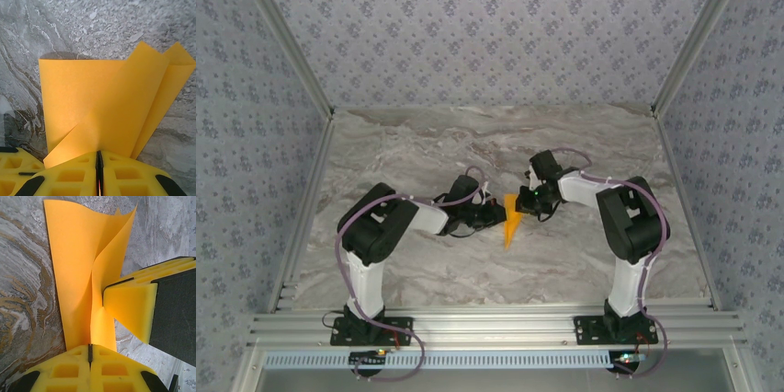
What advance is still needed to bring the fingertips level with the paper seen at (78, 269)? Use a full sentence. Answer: Only counting the approach direction, the paper seen at (78, 269) is forward of the fingertip plane by 0.7 inches.
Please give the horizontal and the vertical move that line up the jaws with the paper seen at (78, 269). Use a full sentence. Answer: For a straight-on approach to the paper seen at (78, 269), shift the end effector 0.3 inches to the left and 1.8 inches up.
